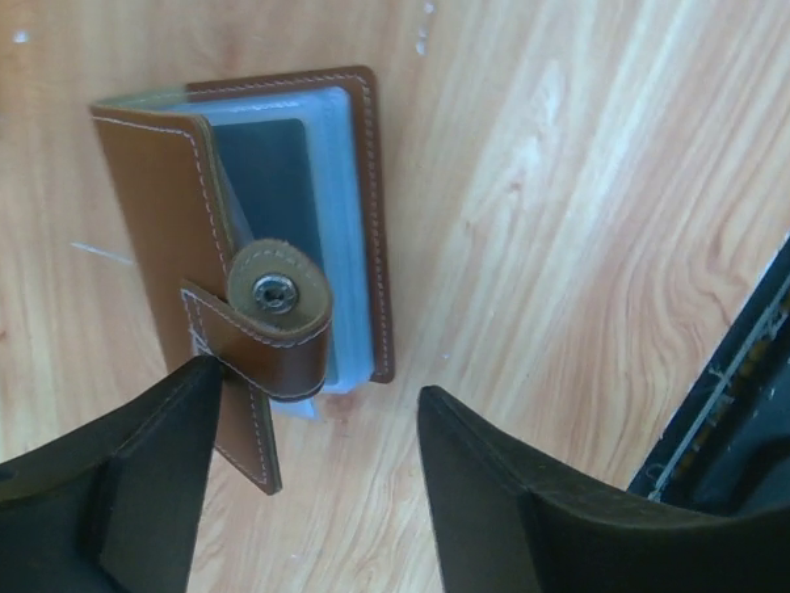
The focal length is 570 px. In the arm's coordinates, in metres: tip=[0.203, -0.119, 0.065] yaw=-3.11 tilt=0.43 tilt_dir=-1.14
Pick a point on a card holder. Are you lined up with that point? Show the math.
Card holder: at (243, 158)
Where the gripper would land: (331, 330)
Error right in the picture ≈ -0.025 m
Error up in the picture ≈ 0.054 m
Picture right, in the arm's axes = (cos(yaw), sin(yaw)) = (cos(-3.11), sin(-3.11)) = (-1.000, -0.032)
Picture up, in the arm's axes = (-sin(yaw), cos(yaw)) = (0.032, -1.000)
Move = error right * picture right + error up * picture up = -0.025 * (-1.000, -0.032) + 0.054 * (0.032, -1.000) = (0.027, -0.053) m
New position = tip + move = (0.203, -0.119) + (0.027, -0.053) = (0.230, -0.172) m
Length of the move = sqrt(0.027^2 + (-0.053)^2) = 0.059 m
Lined up (within 0.02 m)? 0.059 >= 0.02, so no
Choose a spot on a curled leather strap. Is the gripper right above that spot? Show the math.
Curled leather strap: at (269, 344)
Where the gripper would land: (331, 330)
Error right in the picture ≈ -0.005 m
Error up in the picture ≈ 0.024 m (as if seen from straight overhead; perspective puts the point's pixel below the landing spot)
Picture right, in the arm's axes = (cos(yaw), sin(yaw)) = (cos(-3.11), sin(-3.11)) = (-1.000, -0.032)
Picture up, in the arm's axes = (-sin(yaw), cos(yaw)) = (0.032, -1.000)
Move = error right * picture right + error up * picture up = -0.005 * (-1.000, -0.032) + 0.024 * (0.032, -1.000) = (0.006, -0.024) m
New position = tip + move = (0.203, -0.119) + (0.006, -0.024) = (0.209, -0.143) m
Length of the move = sqrt(0.006^2 + (-0.024)^2) = 0.025 m
Lined up (within 0.02 m)? 0.025 >= 0.02, so no
